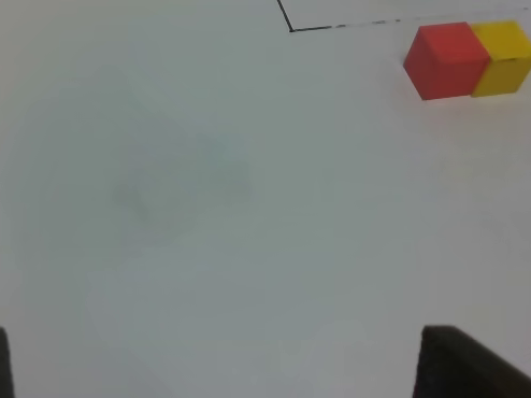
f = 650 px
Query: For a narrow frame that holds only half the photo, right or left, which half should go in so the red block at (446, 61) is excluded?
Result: left
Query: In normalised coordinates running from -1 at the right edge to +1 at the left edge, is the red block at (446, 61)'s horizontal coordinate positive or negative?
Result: negative
